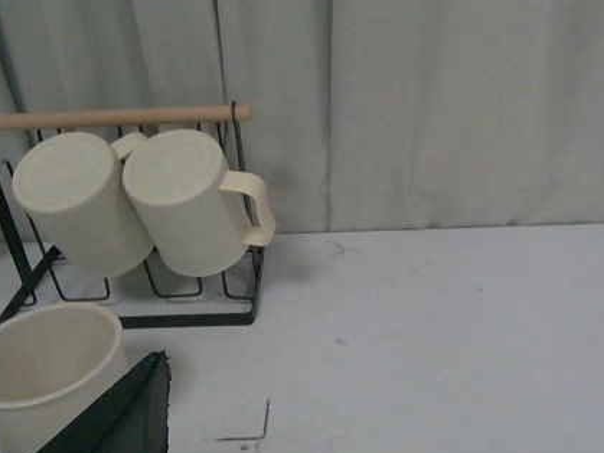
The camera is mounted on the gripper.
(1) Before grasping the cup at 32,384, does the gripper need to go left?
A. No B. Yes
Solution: B. Yes
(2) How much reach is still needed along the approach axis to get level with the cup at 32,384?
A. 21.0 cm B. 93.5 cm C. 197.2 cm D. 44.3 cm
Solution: A. 21.0 cm
